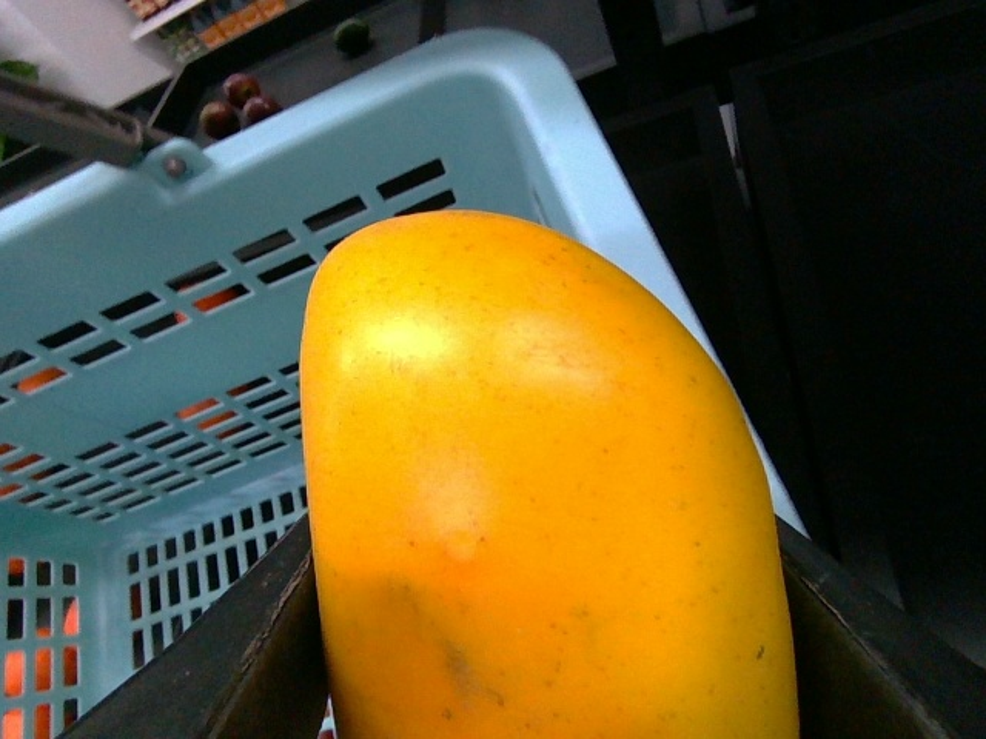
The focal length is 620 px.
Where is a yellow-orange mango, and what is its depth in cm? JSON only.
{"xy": [524, 493], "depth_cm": 6.3}
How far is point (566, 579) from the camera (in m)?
0.06
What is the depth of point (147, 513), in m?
0.36
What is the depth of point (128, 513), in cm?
35.6
